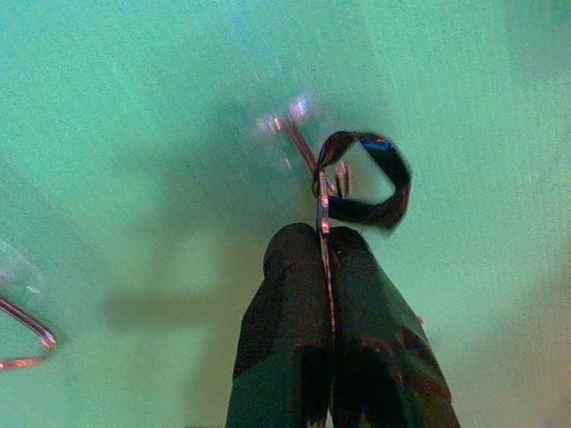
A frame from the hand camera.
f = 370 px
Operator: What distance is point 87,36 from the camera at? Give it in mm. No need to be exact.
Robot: 81 mm.
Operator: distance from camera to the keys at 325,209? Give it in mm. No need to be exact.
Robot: 100 mm.
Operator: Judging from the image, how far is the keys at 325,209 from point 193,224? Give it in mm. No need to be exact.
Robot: 39 mm.
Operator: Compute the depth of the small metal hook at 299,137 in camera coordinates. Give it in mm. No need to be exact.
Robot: 99 mm.
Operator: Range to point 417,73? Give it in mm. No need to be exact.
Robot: 99 mm.
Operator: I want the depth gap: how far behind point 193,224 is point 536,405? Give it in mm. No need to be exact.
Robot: 92 mm.
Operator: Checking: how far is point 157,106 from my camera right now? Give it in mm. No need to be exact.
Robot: 91 mm.
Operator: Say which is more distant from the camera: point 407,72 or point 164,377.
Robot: Point 164,377.
